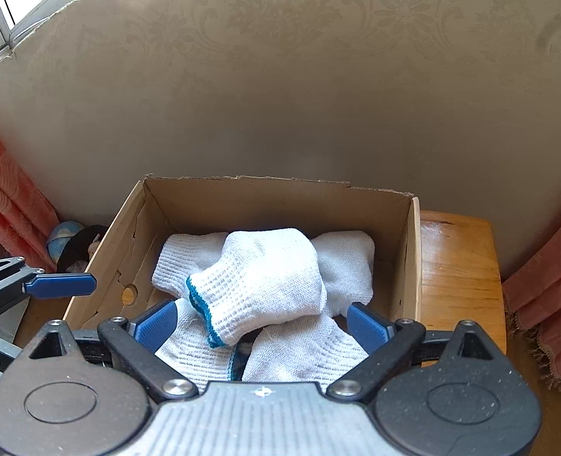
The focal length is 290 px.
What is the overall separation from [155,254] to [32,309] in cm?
127.8

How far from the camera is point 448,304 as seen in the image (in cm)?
26.7

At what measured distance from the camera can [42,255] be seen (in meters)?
0.827

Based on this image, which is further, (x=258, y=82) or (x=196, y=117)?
(x=196, y=117)

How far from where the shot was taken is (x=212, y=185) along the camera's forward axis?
0.935ft

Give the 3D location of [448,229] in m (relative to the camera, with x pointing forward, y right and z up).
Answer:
(0.323, 0.217, 0.000)

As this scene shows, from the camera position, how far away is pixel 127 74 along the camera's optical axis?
423mm

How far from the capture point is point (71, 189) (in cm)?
76.6

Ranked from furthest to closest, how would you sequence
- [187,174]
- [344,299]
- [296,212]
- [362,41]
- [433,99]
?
[187,174], [433,99], [362,41], [296,212], [344,299]

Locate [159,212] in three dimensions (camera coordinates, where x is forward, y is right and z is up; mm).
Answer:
(340, -153, 20)

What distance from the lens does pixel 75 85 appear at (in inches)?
17.34

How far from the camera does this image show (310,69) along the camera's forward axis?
1.271ft

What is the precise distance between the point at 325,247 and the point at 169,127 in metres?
0.428

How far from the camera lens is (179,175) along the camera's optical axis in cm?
63.4

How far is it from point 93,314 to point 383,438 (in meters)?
0.294

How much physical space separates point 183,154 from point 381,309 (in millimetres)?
499

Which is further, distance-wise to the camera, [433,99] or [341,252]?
[433,99]

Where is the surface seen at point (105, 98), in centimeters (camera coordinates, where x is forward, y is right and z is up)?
(46.9, -35.9, 27.6)

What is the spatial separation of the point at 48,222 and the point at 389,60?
1.231 metres

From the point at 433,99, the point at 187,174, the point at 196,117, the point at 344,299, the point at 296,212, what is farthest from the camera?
the point at 187,174

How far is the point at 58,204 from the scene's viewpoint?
2.841 ft

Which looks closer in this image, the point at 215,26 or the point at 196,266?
the point at 196,266

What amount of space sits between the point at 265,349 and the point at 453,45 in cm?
45.8
